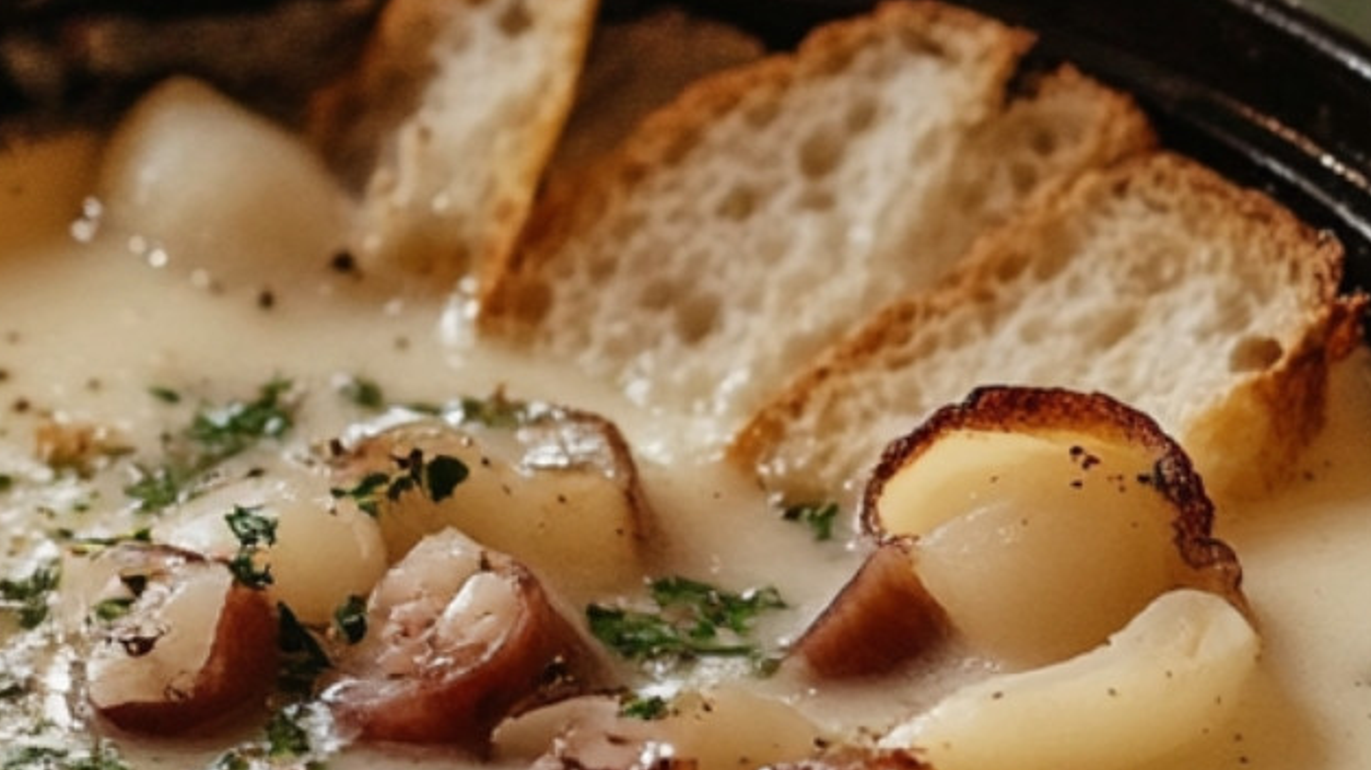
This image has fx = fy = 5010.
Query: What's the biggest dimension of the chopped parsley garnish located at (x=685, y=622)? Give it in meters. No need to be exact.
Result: 0.02 m
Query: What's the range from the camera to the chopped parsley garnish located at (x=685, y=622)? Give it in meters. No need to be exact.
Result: 0.45 m
